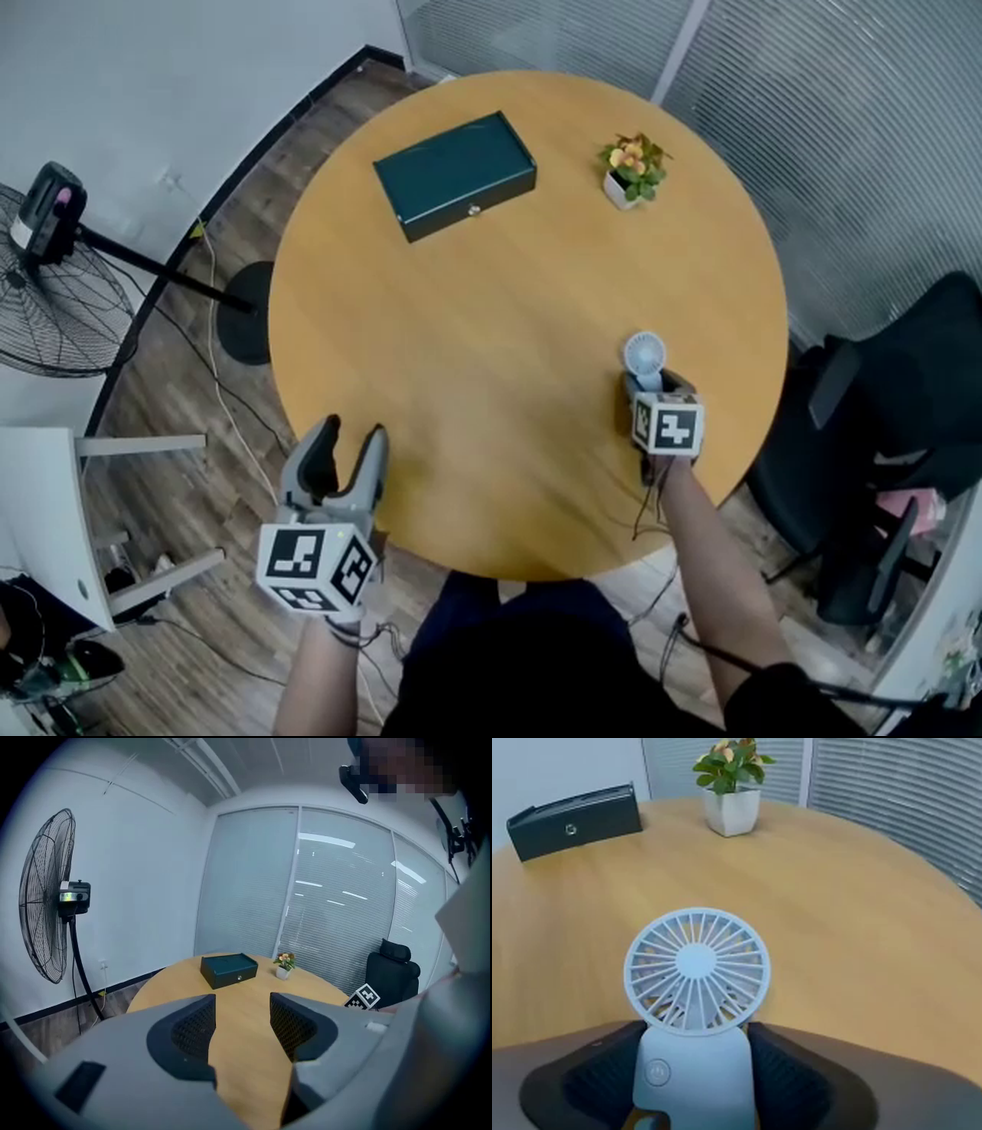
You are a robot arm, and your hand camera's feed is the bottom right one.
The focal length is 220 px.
Which one is closer to the lens, pixel <781, 744> or pixel <727, 981>, in this image? pixel <727, 981>
Please determine whether pixel <614, 983> is closer to the camera than pixel <759, 822>. True or false? True.
Find the real distance, not the image one, between pixel <727, 981> and pixel <595, 772>. I need it in centimetres. A rough figure will do. Digits only. 162
What's the camera's distance to pixel <743, 1076> in centimetres? A rough figure will do. Digits only. 9
How far is pixel <759, 822> located from pixel <781, 744> in centimetres? A rough figure will do. Digits only. 54
How far does the camera sit from pixel <541, 996> in centimetres? A rough figure will do. Digits only. 12
